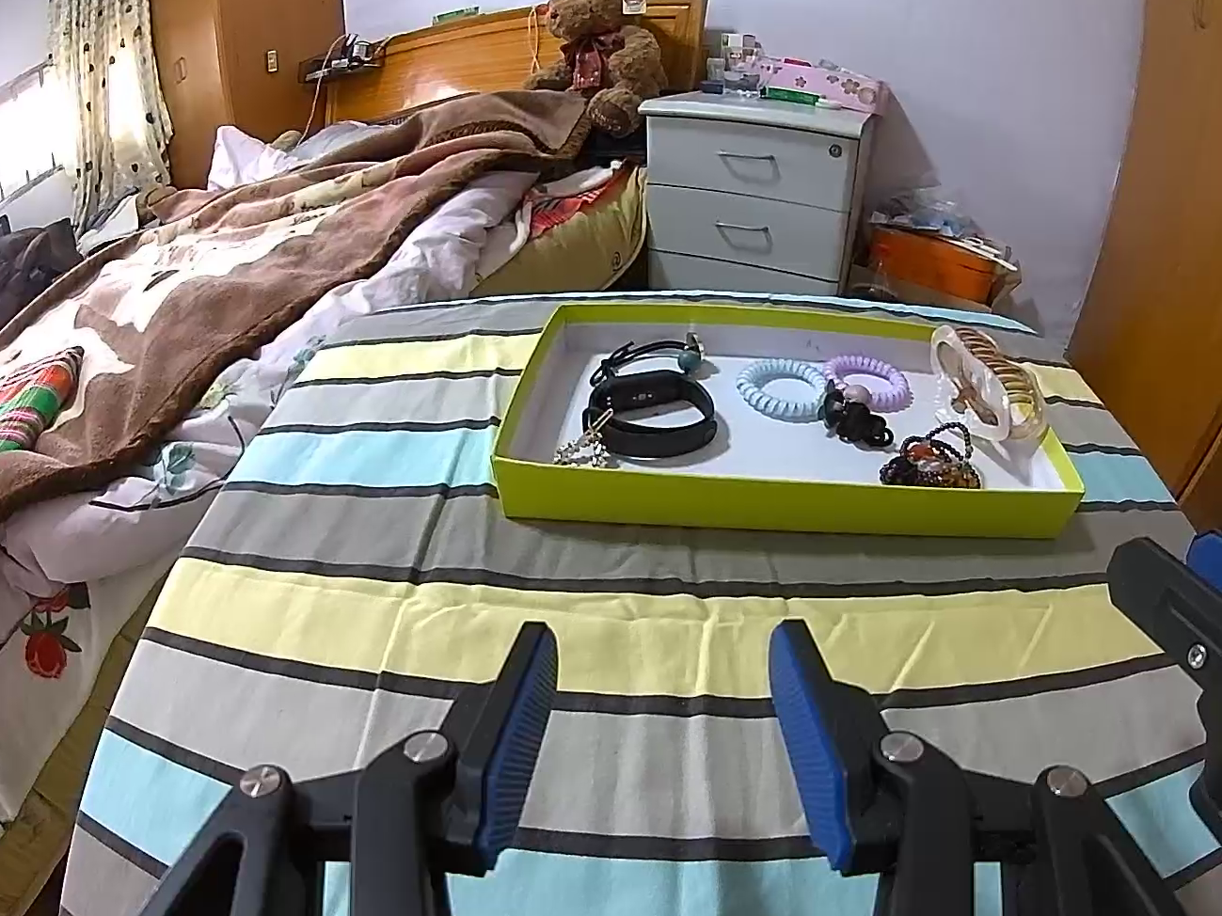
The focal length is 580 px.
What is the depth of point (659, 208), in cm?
101.9
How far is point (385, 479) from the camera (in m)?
0.272
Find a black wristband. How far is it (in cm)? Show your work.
Position in the image: (650, 388)
Edge pixels: (582, 414), (714, 414)
Size in pixels = 714 - 582 = 132 px
Physical size ≈ 6.9 cm
Distance = focal length * physical size / size in pixels = 580 * 6.9 / 132 = 30.3 cm
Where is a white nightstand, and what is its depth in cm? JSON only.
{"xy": [754, 184], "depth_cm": 91.9}
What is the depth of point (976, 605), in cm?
21.8
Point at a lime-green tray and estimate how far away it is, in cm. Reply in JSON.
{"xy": [535, 490], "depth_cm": 23.9}
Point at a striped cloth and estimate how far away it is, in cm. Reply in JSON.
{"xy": [660, 910], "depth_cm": 13.8}
